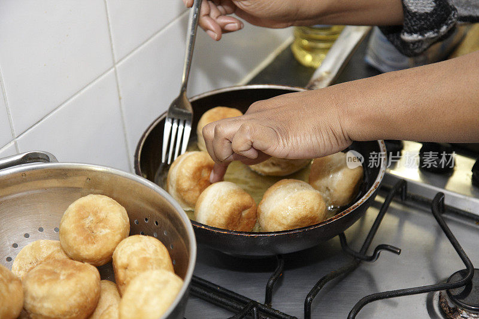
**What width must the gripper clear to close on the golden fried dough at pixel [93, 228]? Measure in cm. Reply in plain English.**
The golden fried dough at pixel [93, 228] has a width of 6 centimeters.

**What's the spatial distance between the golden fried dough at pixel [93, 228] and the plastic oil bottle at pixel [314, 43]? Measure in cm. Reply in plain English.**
The segment joining the golden fried dough at pixel [93, 228] and the plastic oil bottle at pixel [314, 43] has a length of 58 centimeters.

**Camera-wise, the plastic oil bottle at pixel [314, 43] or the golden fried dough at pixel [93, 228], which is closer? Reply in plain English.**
Of the two, the plastic oil bottle at pixel [314, 43] and the golden fried dough at pixel [93, 228], the one nearest the camera is the golden fried dough.

